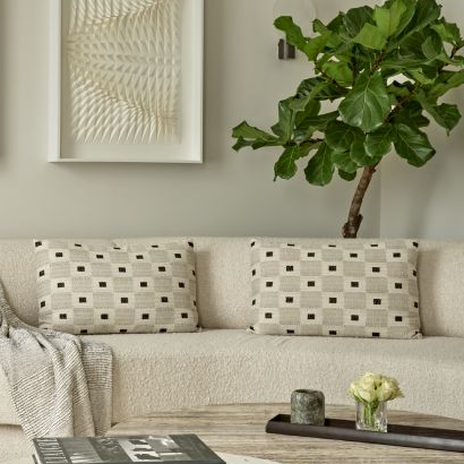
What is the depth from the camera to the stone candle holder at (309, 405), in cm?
265.3
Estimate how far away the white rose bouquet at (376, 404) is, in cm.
258.4
